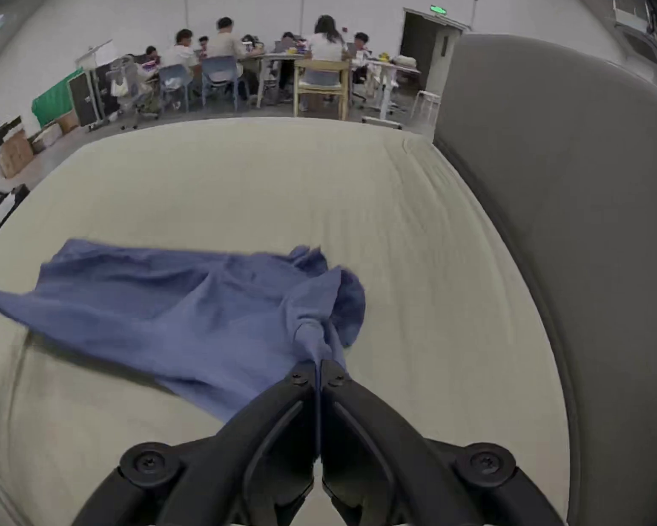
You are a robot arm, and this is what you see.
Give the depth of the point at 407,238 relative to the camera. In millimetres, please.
465 mm
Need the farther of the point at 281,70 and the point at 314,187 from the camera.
The point at 281,70
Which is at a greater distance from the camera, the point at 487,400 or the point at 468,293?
The point at 468,293
